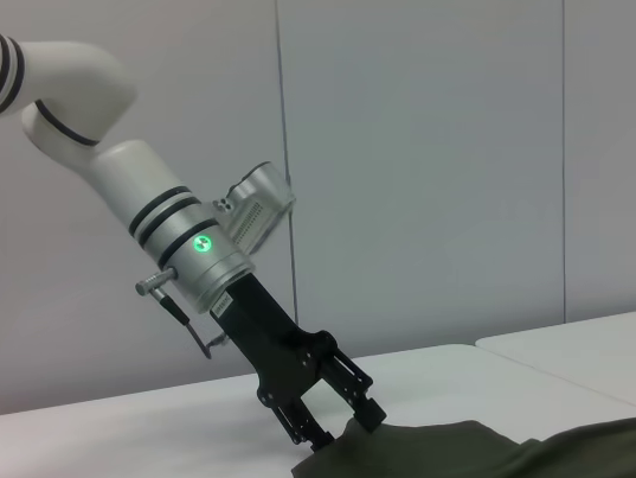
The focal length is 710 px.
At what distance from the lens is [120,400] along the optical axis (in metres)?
0.747

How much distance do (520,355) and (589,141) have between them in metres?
0.344

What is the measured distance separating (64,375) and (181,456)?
0.269m

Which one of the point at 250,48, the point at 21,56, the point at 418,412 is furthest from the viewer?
the point at 250,48

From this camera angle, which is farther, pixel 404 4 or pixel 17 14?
pixel 404 4

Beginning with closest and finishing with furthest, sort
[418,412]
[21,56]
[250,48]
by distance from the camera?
1. [21,56]
2. [418,412]
3. [250,48]

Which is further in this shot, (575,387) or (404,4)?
(404,4)

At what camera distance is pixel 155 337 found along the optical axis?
2.733ft

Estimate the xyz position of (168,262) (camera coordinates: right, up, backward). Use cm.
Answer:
(-11.4, -1.8, -55.4)

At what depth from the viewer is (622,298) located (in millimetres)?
1039

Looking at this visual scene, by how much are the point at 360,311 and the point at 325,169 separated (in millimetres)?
188

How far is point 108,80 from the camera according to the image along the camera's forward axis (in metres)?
0.548

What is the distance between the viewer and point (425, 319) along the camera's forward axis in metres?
0.947

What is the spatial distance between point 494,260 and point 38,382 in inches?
23.05

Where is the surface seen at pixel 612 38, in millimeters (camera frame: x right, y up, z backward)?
(402, 273, -982)

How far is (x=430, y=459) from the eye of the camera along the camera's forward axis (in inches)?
21.34

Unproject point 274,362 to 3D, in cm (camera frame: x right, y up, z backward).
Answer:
(-3.3, -9.4, -54.6)

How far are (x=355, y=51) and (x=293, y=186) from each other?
0.181m

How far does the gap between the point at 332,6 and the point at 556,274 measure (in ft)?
1.559

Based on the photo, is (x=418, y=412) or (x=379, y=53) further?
(x=379, y=53)

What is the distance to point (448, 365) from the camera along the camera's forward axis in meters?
0.804

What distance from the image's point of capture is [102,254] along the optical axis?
2.639ft

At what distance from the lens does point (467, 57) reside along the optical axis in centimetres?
92.3
